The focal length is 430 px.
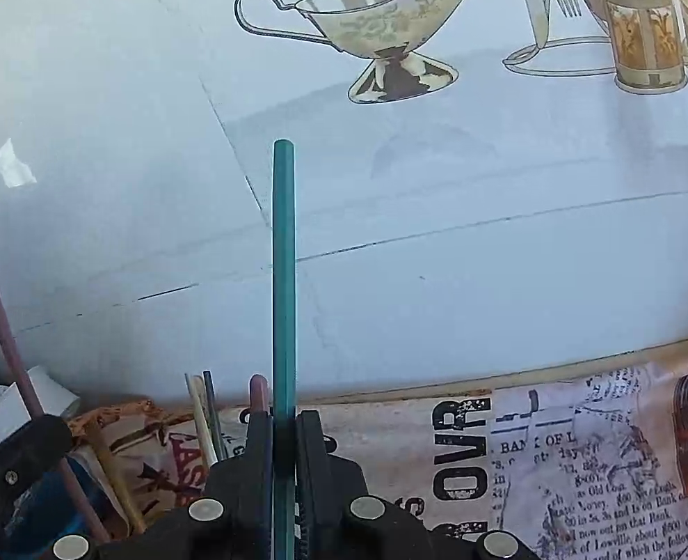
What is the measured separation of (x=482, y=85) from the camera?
196 mm

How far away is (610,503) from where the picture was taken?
9.14 inches

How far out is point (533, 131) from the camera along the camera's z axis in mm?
206

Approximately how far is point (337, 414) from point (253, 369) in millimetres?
78

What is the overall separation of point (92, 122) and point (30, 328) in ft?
0.794

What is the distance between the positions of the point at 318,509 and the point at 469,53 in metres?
0.205

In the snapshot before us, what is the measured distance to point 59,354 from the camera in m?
0.355

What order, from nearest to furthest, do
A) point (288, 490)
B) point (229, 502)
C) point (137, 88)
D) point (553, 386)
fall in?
1. point (229, 502)
2. point (288, 490)
3. point (137, 88)
4. point (553, 386)

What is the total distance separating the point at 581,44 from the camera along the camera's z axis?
173mm

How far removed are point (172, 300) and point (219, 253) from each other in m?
0.062

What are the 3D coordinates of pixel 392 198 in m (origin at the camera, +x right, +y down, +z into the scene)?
(0.028, -0.046, 0.239)

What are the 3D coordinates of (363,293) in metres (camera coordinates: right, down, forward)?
(0.013, 0.009, 0.279)

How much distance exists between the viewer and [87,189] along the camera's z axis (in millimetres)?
248

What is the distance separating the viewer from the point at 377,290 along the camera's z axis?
0.906 ft

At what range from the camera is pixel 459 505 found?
274mm

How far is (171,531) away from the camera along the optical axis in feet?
0.208

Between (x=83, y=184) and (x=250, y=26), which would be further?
(x=83, y=184)

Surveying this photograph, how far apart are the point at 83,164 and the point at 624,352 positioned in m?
0.412

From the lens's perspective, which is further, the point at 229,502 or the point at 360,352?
the point at 360,352

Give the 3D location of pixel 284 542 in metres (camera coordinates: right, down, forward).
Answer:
(-0.015, 0.078, 0.110)

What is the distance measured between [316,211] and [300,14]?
0.369ft

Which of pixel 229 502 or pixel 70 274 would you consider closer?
pixel 229 502

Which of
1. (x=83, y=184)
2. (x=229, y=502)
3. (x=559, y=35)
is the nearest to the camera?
(x=229, y=502)
